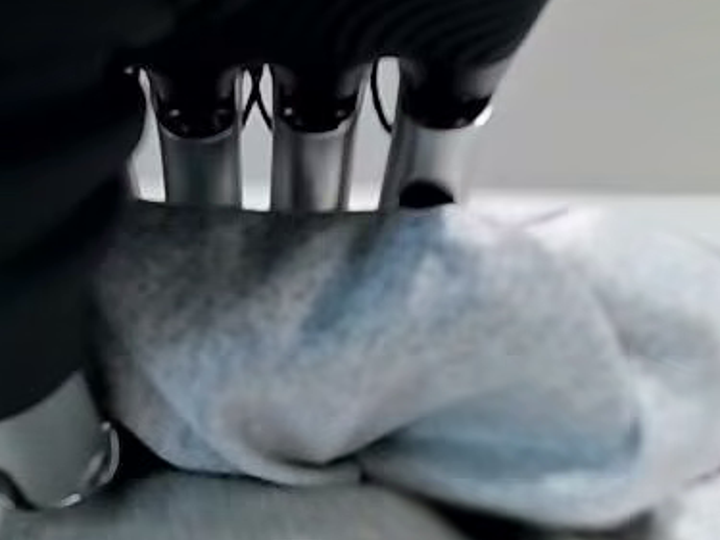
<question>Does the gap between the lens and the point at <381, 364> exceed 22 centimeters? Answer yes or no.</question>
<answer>no</answer>
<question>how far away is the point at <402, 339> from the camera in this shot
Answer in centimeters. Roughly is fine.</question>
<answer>about 10 centimeters</answer>
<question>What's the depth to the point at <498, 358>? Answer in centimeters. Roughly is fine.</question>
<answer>about 11 centimeters</answer>
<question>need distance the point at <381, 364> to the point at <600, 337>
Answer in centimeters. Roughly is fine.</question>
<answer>about 4 centimeters</answer>
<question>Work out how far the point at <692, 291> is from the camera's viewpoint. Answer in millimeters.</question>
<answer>about 135 millimeters</answer>
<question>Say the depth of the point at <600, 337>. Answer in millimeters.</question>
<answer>about 114 millimeters</answer>
